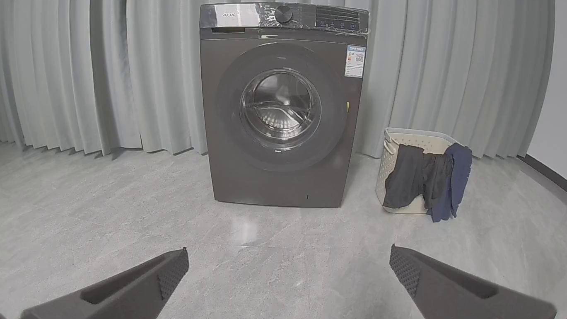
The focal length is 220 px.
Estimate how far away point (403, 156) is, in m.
0.787
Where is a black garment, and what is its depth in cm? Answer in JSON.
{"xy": [418, 173], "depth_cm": 78.6}
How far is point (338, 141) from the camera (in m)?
0.826
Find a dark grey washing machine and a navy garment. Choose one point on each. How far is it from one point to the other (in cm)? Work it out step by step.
Dark grey washing machine: at (283, 69), depth ≈ 70.7 cm
Navy garment: at (460, 155), depth ≈ 76.0 cm
Difference across the image ≈ 80.6 cm
Depth difference = 76.0 - 70.7 = 5.3 cm
Total distance = √(difference across the image² + depth difference²) = √(80.6² + 5.3²) = 80.8 cm
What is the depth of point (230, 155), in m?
0.859
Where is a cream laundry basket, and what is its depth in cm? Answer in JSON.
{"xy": [432, 142], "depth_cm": 101.5}
